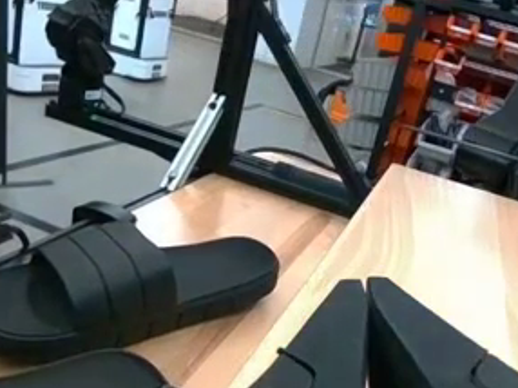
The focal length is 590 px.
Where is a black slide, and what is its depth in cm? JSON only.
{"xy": [107, 291], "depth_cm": 39.7}
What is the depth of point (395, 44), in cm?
272.9
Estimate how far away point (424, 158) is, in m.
2.423
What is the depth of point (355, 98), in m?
2.949
